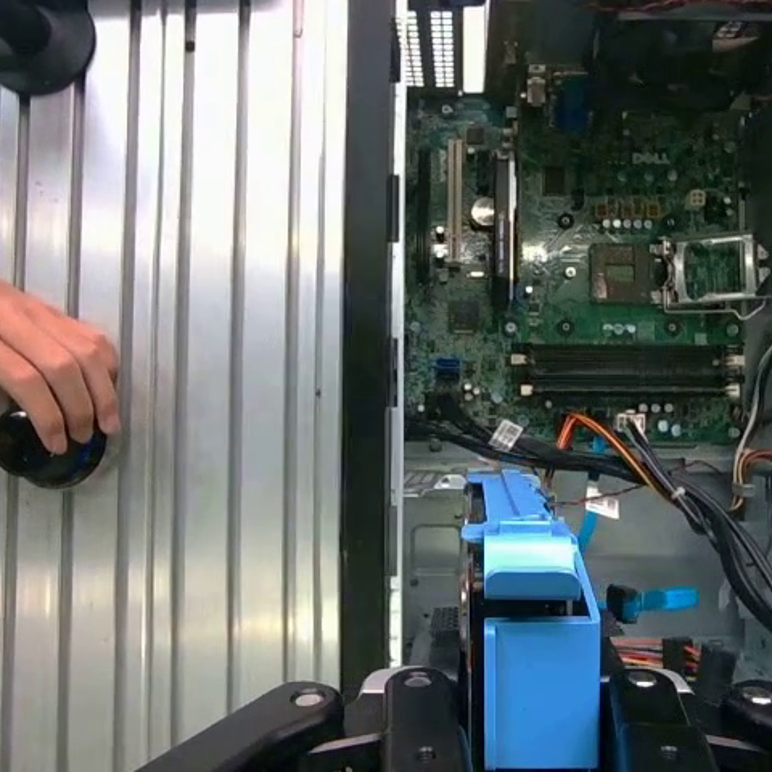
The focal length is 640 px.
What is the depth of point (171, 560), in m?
0.452
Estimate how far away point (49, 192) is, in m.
0.463
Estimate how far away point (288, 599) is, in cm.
45.6
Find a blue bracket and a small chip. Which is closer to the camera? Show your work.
Blue bracket: pixel (539, 658), depth ≈ 11.5 cm
Small chip: pixel (465, 312), depth ≈ 44.2 cm
Comparison: 11.5 < 44.2
Closer to the camera: blue bracket
